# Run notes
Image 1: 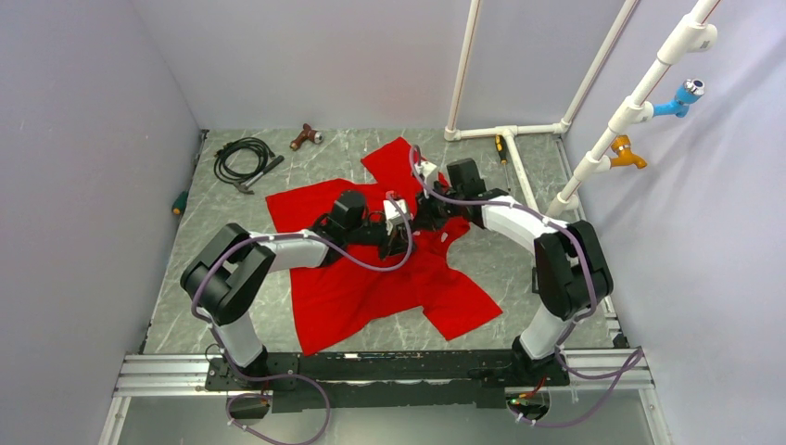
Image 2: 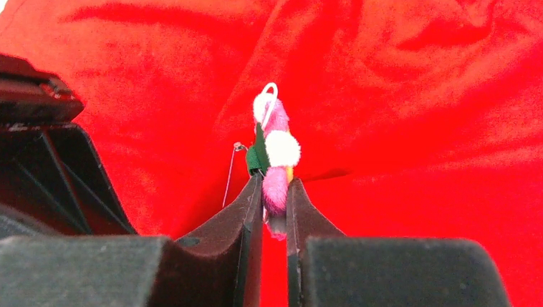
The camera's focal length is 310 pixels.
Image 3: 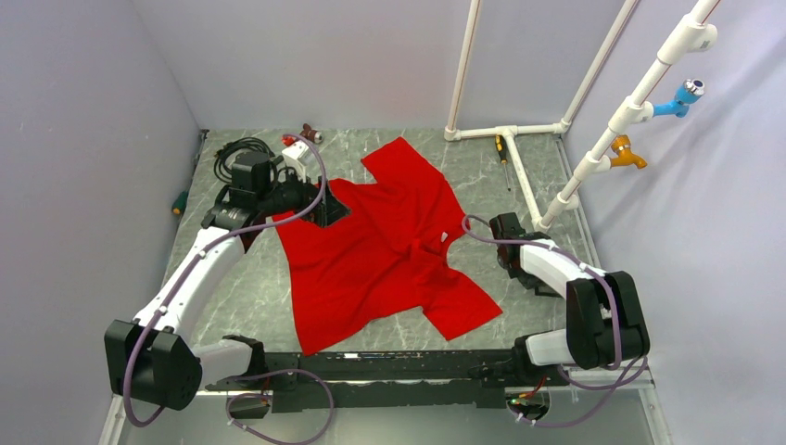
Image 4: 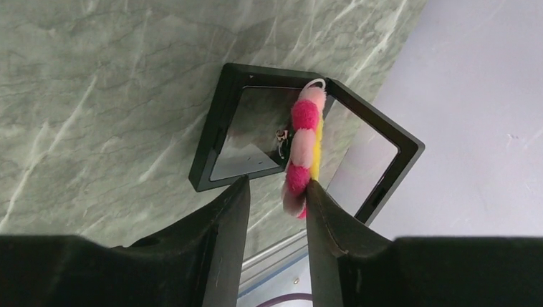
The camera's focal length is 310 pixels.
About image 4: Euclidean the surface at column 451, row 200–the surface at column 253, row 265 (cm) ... 20.2
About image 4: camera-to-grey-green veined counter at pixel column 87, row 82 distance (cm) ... 10.6
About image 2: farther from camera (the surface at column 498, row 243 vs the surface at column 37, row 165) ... surface at column 498, row 243
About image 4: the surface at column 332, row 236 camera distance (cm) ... 7.7
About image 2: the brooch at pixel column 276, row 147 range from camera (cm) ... 12.7
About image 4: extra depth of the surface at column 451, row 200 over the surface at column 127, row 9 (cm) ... 18.4
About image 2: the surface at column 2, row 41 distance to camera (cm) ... 31.6
